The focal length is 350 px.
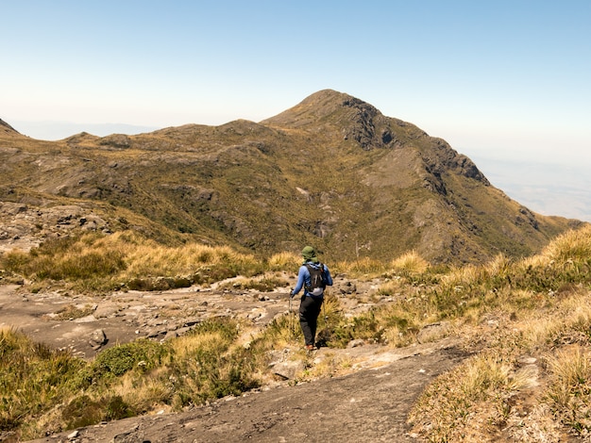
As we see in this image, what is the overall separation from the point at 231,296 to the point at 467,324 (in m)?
9.77

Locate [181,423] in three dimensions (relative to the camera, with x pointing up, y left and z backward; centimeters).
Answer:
(-321, 180, -557)

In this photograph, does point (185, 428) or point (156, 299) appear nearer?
point (185, 428)

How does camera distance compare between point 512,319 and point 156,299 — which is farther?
point 156,299

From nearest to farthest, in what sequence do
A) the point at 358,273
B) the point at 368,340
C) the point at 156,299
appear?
the point at 368,340
the point at 156,299
the point at 358,273

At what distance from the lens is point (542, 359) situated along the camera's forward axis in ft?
16.4

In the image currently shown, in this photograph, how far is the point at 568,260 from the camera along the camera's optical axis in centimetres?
1038

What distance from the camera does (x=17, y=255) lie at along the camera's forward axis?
18.2 m

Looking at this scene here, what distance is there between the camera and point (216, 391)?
6848 millimetres

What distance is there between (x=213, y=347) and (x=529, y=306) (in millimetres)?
7653

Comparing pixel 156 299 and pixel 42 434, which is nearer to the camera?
pixel 42 434

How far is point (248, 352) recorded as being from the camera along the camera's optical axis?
8.61 m

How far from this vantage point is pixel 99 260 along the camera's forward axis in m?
18.3

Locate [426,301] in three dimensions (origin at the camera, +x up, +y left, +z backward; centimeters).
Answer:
(-229, -375, -1011)

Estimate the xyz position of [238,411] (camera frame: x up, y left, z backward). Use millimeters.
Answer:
(-3107, 933, -5750)

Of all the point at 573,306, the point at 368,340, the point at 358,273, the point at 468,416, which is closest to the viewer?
the point at 468,416

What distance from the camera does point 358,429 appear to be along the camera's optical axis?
4.44 m

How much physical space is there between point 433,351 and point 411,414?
8.50 ft

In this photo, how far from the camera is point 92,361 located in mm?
9406

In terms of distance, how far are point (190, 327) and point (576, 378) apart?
33.3 ft

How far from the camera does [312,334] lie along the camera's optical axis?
849 centimetres

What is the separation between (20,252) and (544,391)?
22.7 m

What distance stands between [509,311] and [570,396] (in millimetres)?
4351
